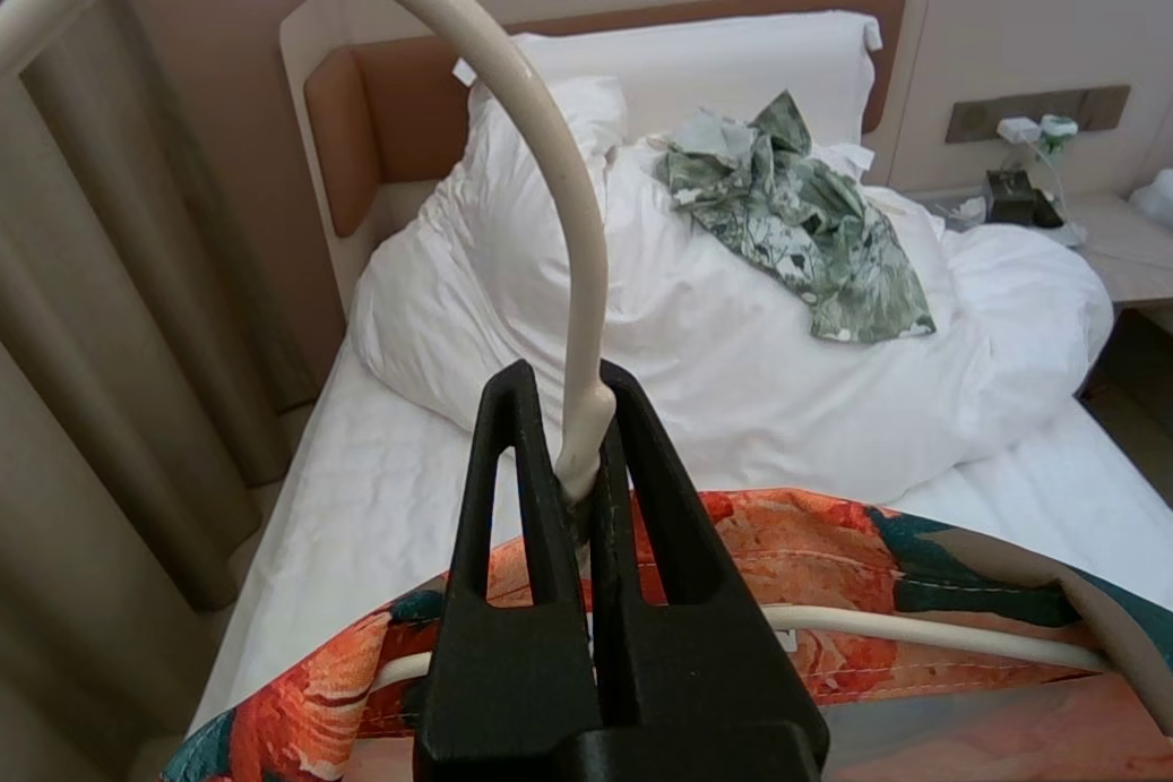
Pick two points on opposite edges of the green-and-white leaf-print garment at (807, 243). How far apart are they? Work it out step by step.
True span ≈ 40.1 cm
Endpoints: (701, 113), (886, 340)
Span in the image = √((886 − 701)² + (340 − 113)²) = 293 px
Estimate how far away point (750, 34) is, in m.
1.347
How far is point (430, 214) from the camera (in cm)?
125.2
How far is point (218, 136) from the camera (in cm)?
178.7
